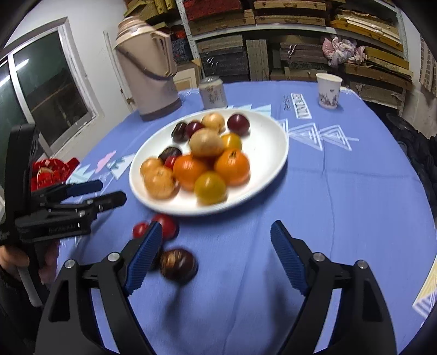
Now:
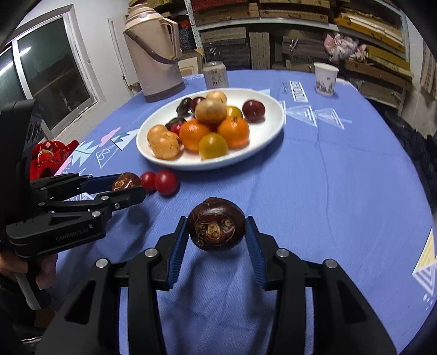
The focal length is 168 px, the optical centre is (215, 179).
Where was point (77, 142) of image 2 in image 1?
[76, 161]
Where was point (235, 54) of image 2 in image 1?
[232, 63]
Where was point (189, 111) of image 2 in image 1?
[185, 136]
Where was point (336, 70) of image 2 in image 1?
[340, 80]
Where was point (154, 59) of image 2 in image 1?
[147, 76]
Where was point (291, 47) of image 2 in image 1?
[289, 53]
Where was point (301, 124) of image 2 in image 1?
[306, 149]
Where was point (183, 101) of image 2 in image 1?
[178, 125]
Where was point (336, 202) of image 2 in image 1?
[342, 244]
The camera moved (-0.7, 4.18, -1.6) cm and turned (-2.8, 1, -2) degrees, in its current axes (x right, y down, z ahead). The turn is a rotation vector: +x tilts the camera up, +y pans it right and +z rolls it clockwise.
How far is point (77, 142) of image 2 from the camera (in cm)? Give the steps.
Same point in image 1: (76, 161)
Lens distortion: too large to triangulate
Depth by eye ~ 77.2 cm
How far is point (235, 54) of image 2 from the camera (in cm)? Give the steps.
Same point in image 1: (232, 63)
Lens distortion: too large to triangulate
Depth by eye ~ 111.2 cm
